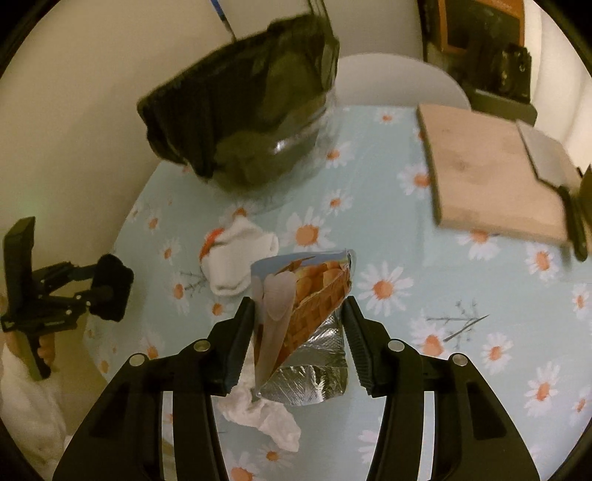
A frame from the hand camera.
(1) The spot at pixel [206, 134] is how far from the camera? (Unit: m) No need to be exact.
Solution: Roughly 0.18 m.
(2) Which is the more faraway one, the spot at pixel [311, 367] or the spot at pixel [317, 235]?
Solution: The spot at pixel [317, 235].
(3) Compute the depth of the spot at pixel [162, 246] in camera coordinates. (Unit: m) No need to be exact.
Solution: Roughly 0.33 m.
